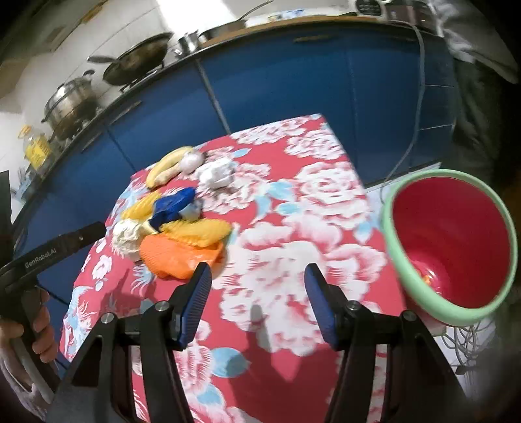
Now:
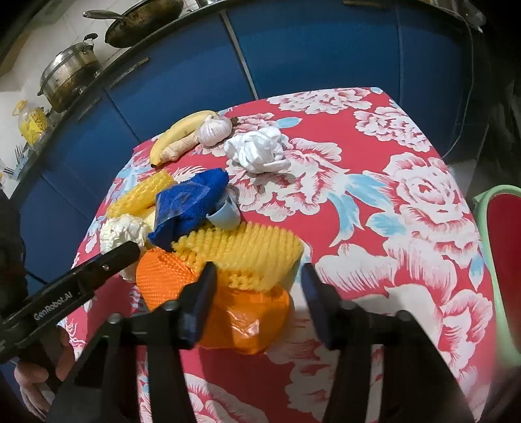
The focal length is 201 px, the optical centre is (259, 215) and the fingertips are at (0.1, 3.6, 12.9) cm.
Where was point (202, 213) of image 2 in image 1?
[177, 210]
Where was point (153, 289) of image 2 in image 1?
[149, 252]
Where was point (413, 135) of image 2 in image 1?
[329, 148]
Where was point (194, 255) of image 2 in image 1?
[172, 232]
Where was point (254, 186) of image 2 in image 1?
[212, 196]
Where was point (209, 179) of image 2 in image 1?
[184, 193]
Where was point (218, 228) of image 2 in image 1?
[187, 218]
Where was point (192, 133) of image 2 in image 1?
[177, 164]
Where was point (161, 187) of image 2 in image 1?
[155, 199]
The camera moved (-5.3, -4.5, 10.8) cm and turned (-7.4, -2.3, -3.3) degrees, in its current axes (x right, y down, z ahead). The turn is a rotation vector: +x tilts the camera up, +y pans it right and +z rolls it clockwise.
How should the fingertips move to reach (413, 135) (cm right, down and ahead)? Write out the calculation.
Same point in image 1: (329, 148)
Lens distortion: too large to triangulate
Estimated depth ~ 17.7 cm
Right of the camera ~ 19.0 cm
Down from the camera ~ -9.9 cm
From the fingertips = (right, down, depth) - fingertips = (19.0, -9.9, 17.7) - (0.1, 3.6, 12.9) = (18.9, -13.5, 4.8) cm
Would the fingertips close on that exact spot? no
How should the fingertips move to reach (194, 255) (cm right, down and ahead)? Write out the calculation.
Same point in image 1: (172, 232)
Lens distortion: small
Corrected for the turn = (172, 232) rotated by (7.4, 2.3, 3.3) degrees = (181, 201)
Parallax in y = 201 - 255 = -54 px
Pixels from centre = 201 - 215 = -14 px
Depth = (focal length * move down - pixels from centre * move ahead) / parallax = (201 * (-4.5) - (-14) * 10.8) / (-54) = (-904.5 - (-151.2)) / (-54) = -753.3 / (-54) = 13.9 cm
Right of the camera ~ -4.7 cm
Down from the camera ~ 2.9 cm
From the fingertips = (right, down, depth) - fingertips = (-4.7, 2.9, 13.9) - (0.1, 3.6, 12.9) = (-4.8, -0.7, 1.0) cm
Would the fingertips close on that exact spot? maybe
